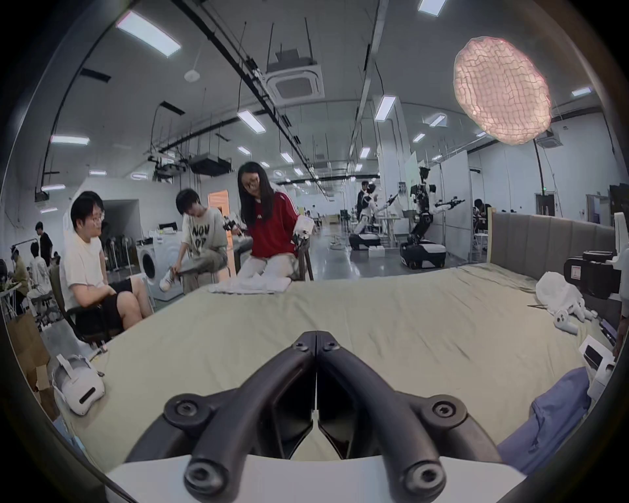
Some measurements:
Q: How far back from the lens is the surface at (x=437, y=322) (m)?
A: 0.495
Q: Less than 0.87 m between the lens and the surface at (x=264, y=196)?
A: No.
